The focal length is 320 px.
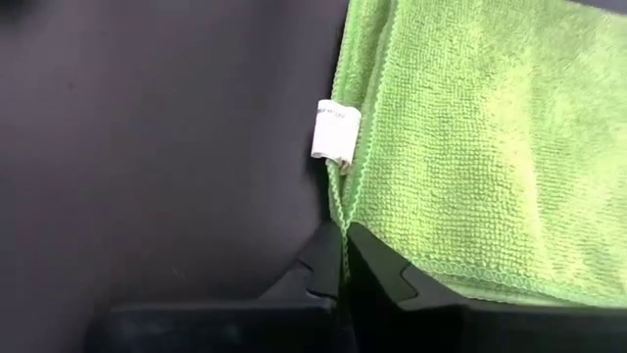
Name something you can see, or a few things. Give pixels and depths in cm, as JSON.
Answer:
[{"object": "tag", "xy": [336, 132], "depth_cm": 11.8}]

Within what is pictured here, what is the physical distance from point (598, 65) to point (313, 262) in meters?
0.171

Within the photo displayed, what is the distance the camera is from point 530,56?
5.69 inches

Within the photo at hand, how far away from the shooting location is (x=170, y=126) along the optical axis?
0.387 feet

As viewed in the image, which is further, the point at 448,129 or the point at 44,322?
the point at 448,129

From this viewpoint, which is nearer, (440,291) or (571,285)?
(440,291)

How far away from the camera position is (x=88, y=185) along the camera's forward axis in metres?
0.107

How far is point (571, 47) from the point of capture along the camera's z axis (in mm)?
150

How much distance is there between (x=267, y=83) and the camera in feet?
0.425

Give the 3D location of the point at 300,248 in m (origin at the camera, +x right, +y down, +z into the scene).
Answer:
(-0.005, 0.025, 0.111)

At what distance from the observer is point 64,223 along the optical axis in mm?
103

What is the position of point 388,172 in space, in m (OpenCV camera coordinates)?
(0.027, -0.002, 0.117)

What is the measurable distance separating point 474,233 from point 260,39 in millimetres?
115

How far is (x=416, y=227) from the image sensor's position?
11.1 cm

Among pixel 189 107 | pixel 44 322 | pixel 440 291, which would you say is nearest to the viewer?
pixel 440 291

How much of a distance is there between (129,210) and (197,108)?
1.74 inches

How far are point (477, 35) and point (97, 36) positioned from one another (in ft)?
0.525

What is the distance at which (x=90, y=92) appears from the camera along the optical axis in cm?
11.7
